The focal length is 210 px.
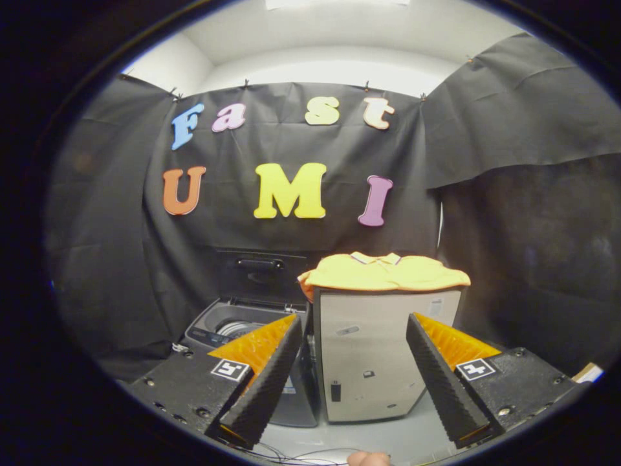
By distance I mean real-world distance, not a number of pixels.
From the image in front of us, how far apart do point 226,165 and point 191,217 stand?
386 mm

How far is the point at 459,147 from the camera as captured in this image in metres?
0.659

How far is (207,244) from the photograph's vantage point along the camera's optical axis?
108.0 cm

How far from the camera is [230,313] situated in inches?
28.10

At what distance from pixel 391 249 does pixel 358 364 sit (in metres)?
0.736

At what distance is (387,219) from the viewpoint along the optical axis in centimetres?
103.1

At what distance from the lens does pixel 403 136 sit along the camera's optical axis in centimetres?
97.7

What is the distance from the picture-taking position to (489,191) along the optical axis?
55.9 centimetres

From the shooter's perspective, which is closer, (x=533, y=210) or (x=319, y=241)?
(x=533, y=210)

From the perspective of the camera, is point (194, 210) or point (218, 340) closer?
point (218, 340)

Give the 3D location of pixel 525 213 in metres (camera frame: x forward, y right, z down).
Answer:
(0.387, 0.666, -0.079)

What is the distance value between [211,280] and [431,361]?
1.238 metres

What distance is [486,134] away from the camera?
47.5 centimetres

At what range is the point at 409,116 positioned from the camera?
3.176 ft

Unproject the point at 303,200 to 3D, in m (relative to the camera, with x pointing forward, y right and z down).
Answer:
(1.027, -0.037, -0.184)

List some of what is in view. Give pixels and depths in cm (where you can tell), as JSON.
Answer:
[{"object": "folded yellow garment", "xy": [383, 272], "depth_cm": 49.2}, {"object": "tall silver-grey cabinet", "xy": [377, 353], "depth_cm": 44.1}, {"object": "light floor", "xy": [391, 433]}, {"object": "dark top-loading washing machine", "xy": [222, 327], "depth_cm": 66.0}]

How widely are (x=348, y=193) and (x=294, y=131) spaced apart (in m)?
0.498

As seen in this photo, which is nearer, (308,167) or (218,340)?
(218,340)
